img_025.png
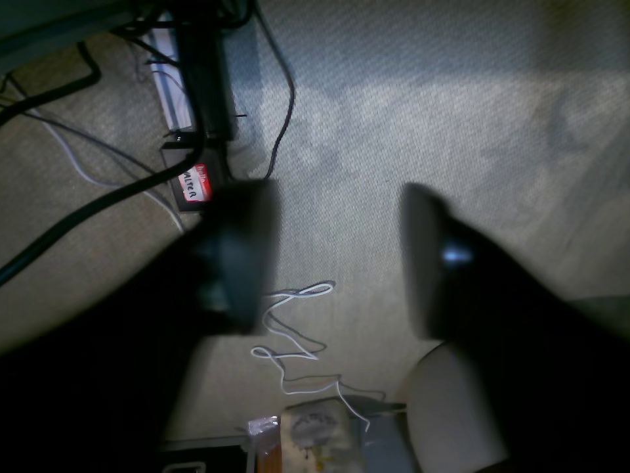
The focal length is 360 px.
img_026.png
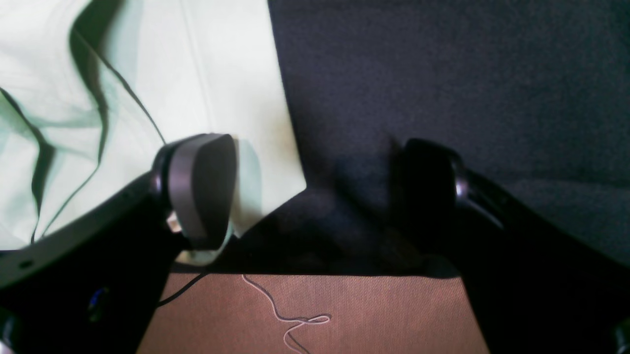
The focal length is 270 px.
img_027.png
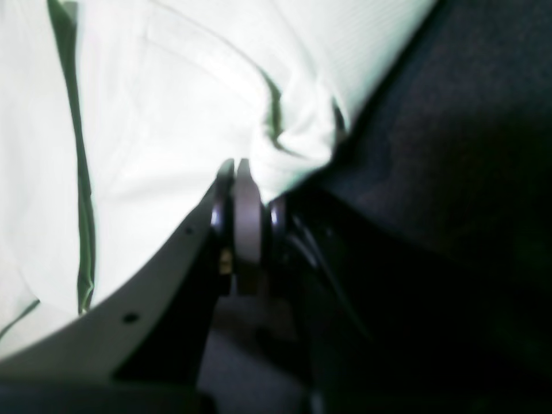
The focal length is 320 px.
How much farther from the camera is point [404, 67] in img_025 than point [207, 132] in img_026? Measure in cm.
46.8 cm.
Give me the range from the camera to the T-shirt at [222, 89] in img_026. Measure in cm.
About 13.1 cm.
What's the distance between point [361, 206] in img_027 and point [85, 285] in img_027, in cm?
About 16.9 cm.
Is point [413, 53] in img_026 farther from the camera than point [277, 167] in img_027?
Yes.
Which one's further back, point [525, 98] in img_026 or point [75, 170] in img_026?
Point [75, 170] in img_026.
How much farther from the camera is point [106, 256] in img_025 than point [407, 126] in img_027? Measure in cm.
69.6 cm.
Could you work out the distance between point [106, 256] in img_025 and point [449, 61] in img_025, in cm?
About 77.6 cm.
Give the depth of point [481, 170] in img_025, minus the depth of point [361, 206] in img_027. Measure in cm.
64.4 cm.
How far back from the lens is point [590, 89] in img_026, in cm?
About 11.8 cm.
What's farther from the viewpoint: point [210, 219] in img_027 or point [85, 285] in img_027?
Point [85, 285] in img_027.
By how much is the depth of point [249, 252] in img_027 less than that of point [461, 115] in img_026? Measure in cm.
3.2 cm.
